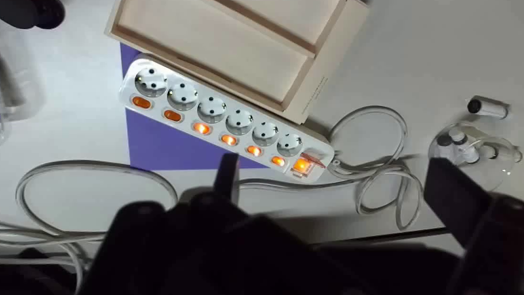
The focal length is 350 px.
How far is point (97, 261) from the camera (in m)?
0.086
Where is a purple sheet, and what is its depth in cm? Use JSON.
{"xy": [166, 149], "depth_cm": 52.3}
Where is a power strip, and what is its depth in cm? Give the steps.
Location: (170, 97)
Edges: (125, 76), (325, 168)
Apparent size = sqrt((325 - 125)**2 + (168 - 76)**2) = 220 px
Physical size ~ 30.0 cm
Distance = focal length * physical size / apparent size = 350 * 30.0 / 220 = 47.7 cm
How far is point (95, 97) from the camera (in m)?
0.470
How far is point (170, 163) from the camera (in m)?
0.535
